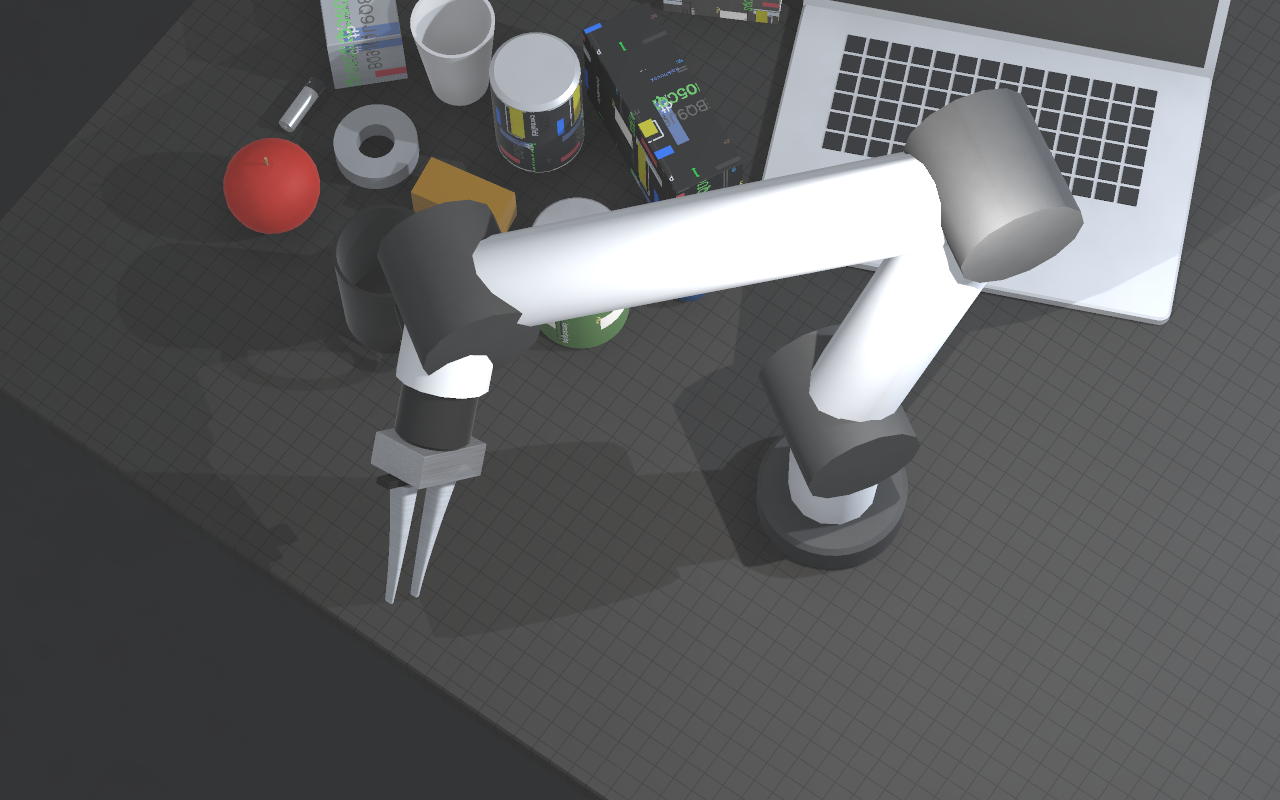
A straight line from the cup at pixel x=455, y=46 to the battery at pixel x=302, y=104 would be 0.14 meters long.
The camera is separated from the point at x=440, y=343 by 2.47 meters.
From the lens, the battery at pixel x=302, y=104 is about 2.91 meters away.
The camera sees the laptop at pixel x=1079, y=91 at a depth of 2.91 meters.
